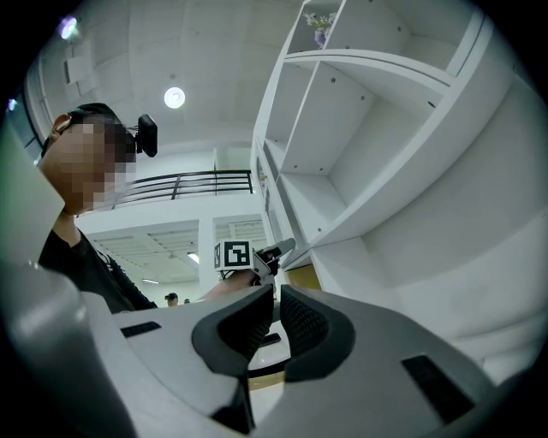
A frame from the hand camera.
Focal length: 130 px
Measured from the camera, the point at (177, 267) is 13 feet away.
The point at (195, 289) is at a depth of 14 feet.
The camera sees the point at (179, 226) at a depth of 6 feet.
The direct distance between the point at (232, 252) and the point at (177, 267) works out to 17 feet.
